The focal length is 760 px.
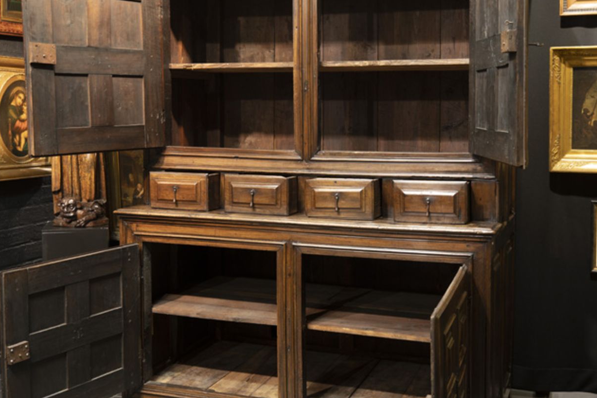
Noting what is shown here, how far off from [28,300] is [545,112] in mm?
2670

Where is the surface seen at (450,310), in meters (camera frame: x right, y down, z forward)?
(0.54, 0.40, 2.68)

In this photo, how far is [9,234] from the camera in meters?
4.55

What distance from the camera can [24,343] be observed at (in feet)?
10.5

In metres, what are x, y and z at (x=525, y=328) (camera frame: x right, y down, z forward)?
(1.22, 0.69, 4.02)

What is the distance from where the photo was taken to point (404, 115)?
3969 millimetres

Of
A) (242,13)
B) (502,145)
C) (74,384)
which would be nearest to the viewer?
(502,145)

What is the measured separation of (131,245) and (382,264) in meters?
1.35

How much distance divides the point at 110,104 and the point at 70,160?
110cm

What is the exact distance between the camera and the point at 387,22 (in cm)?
396

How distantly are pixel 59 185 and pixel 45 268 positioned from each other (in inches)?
54.2

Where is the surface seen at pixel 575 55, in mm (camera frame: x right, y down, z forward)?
(1385, -717, 3766)

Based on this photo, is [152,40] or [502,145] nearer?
[502,145]

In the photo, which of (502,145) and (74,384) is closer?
(502,145)

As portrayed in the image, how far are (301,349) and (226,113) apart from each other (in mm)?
1505

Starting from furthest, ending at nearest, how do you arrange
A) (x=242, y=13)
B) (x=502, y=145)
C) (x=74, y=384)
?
(x=242, y=13), (x=74, y=384), (x=502, y=145)

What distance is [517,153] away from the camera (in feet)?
9.04

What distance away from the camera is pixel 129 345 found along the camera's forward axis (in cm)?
369

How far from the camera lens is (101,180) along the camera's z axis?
4.65 metres

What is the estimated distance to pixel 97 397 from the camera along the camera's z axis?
3531mm

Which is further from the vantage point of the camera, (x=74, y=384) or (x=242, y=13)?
(x=242, y=13)

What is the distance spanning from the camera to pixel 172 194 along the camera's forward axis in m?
3.71

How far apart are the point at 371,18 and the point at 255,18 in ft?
2.17
